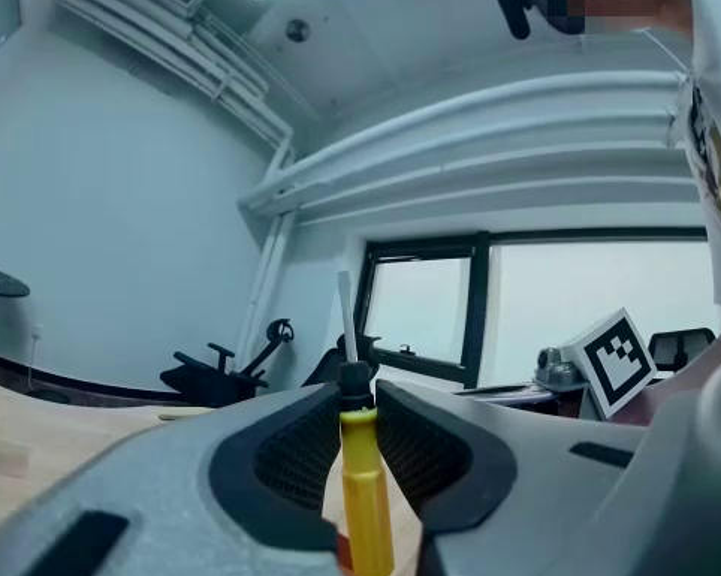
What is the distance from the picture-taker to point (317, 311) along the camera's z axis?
1658 mm

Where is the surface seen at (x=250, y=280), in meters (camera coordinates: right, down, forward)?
(-1.107, -0.066, 2.132)

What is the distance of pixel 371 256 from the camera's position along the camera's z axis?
1842 millimetres

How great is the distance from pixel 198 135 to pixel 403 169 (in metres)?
1.912

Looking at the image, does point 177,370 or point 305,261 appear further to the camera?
point 305,261

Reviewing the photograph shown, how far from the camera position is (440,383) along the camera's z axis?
134.6 centimetres

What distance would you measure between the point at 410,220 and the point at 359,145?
0.575m

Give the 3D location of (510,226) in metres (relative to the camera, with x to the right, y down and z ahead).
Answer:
(0.920, -0.360, 1.217)

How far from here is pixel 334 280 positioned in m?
1.656

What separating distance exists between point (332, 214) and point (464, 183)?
109.6 centimetres

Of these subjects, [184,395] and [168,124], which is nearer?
[184,395]

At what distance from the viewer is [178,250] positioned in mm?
1552

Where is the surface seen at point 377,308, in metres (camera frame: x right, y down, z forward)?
(0.135, 0.164, 1.760)

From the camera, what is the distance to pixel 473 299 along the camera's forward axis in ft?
4.208

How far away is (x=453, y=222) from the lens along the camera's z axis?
133.2cm

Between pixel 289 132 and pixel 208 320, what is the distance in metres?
1.940

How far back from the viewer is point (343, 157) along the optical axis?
1.213 m

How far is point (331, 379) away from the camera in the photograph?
127.2cm

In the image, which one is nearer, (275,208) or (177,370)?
(177,370)

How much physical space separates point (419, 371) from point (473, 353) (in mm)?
370

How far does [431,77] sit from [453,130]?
46.13 inches
